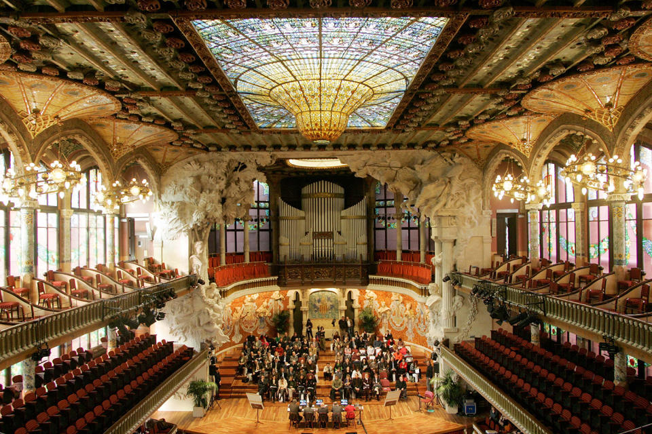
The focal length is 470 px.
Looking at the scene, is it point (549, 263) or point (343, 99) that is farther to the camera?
point (549, 263)

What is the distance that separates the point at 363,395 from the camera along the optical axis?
1892 cm

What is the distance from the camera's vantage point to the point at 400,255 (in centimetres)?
2520

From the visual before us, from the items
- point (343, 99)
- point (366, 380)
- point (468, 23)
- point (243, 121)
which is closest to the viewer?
point (468, 23)

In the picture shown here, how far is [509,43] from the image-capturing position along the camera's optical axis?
8.90 metres

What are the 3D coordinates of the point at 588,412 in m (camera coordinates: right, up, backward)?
(5.40, -4.03, -9.75)

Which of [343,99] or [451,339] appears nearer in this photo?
[343,99]

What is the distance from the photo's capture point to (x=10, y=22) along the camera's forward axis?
714 cm

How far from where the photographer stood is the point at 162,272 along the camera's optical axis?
18.0 metres

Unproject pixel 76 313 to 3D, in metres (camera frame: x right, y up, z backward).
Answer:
(-5.78, -2.24, -10.96)

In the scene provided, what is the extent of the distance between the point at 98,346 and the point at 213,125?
873 cm

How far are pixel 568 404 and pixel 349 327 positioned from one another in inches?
657

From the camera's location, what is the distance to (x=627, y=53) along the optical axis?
8805 mm

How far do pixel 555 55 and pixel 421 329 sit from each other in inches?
675

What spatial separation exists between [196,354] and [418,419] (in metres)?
8.57

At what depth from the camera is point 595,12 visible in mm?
7090

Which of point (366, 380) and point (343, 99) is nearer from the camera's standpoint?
point (343, 99)

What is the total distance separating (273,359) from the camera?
20875mm

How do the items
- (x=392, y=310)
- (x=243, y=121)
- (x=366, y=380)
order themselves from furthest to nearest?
(x=392, y=310) > (x=366, y=380) > (x=243, y=121)

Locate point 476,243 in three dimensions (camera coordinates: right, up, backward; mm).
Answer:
(6235, -1084, -19625)

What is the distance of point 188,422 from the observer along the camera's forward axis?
17.3 m

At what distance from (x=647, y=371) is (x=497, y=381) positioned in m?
4.49

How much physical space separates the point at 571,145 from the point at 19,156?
18.7 m
